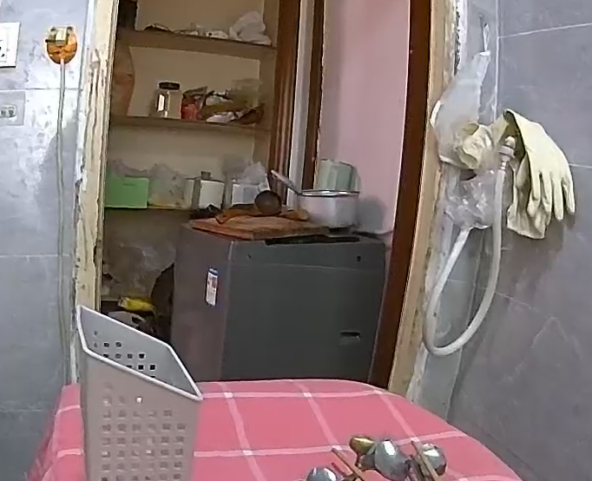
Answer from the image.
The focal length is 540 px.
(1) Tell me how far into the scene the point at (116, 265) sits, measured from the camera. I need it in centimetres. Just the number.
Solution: 210
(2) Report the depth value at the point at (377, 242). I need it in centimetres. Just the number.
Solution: 158
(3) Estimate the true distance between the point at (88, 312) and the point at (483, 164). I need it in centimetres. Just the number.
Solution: 87
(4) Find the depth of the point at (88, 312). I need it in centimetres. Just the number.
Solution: 39
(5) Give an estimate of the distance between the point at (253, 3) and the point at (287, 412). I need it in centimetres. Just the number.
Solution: 217
